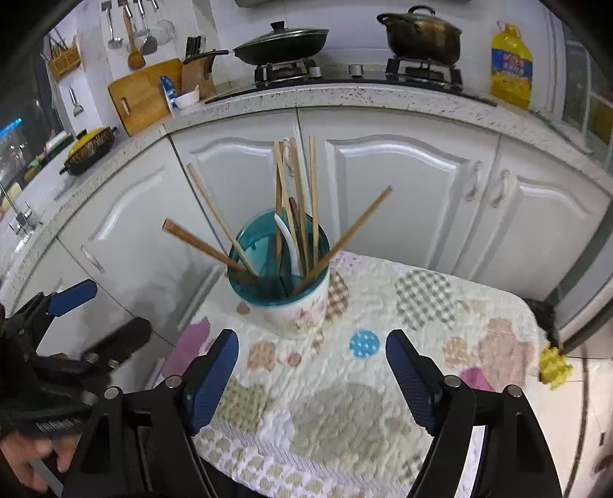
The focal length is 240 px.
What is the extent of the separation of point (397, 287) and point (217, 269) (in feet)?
2.750

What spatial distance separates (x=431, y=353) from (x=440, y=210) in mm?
381

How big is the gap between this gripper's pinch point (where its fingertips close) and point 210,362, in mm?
60

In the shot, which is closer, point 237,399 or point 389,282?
point 237,399

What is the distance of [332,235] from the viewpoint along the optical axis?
2.356 feet

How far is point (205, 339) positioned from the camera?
0.349m

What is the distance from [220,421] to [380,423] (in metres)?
0.212

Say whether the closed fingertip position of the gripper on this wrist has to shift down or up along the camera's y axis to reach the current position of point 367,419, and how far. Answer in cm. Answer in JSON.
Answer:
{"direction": "down", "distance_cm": 14.7}

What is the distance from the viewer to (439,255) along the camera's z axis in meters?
0.622

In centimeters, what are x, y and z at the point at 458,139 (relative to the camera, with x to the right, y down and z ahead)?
(30.8, -27.2, 35.6)

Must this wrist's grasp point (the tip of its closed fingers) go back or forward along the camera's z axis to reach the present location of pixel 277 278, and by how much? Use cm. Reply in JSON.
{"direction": "forward", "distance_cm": 17.8}

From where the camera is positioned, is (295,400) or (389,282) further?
(389,282)

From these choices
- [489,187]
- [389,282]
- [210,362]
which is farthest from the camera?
[489,187]

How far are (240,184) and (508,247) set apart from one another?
824mm

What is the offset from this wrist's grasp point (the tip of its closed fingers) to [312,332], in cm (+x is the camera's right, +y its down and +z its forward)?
(0.4, 5.0, 20.0)

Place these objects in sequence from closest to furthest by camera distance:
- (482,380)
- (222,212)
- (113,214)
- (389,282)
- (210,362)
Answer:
1. (210,362)
2. (482,380)
3. (389,282)
4. (113,214)
5. (222,212)

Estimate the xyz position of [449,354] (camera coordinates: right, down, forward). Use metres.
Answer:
(0.200, 0.117, 0.279)

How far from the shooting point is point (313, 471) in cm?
21.0

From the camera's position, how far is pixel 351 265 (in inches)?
15.85

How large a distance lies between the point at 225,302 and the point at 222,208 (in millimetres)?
518

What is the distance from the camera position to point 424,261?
664 mm

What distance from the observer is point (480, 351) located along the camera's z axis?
0.268 meters

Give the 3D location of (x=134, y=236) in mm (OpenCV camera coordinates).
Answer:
(-530, -109, 570)

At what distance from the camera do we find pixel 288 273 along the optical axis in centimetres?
31.0

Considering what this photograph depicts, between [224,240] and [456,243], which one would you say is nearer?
[456,243]

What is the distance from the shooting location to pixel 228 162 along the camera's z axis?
0.614 m

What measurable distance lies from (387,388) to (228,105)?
648 millimetres
